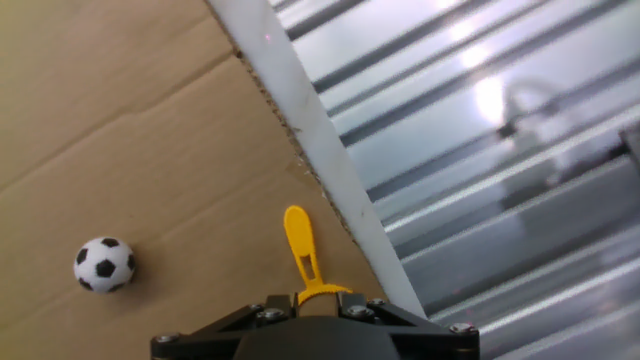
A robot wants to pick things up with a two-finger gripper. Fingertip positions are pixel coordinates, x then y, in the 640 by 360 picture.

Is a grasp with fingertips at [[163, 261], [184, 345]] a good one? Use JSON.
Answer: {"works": false, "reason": "misses"}

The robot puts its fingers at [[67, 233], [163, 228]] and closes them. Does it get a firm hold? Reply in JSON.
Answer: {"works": false, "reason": "slips"}

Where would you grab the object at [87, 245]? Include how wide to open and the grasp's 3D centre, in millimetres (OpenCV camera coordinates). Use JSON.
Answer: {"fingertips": [[107, 220], [126, 303]], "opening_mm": 55, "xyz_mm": [-135, 56, 298]}

